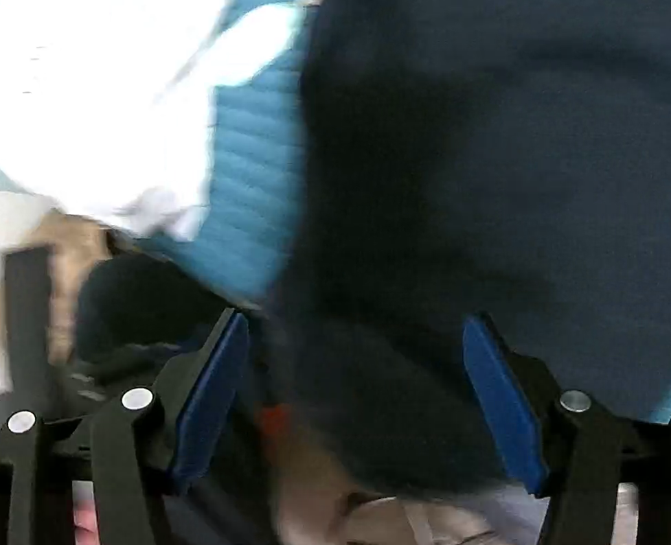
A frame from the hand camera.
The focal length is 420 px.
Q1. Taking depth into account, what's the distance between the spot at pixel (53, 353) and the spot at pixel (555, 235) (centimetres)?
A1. Just about 28.5 centimetres.

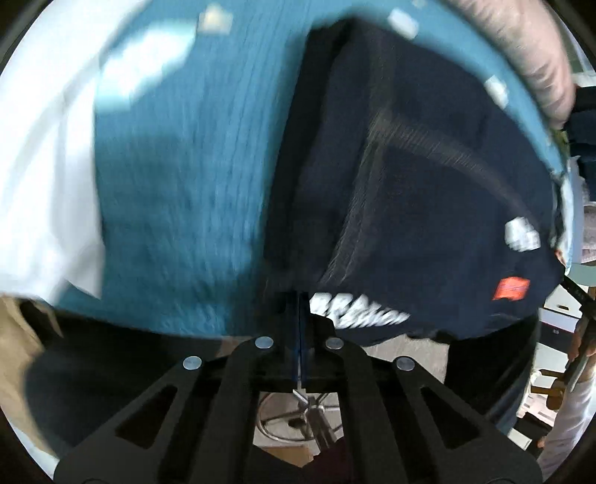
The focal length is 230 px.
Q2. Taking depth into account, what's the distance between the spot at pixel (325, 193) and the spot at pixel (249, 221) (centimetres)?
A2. Just about 4.2 centimetres.

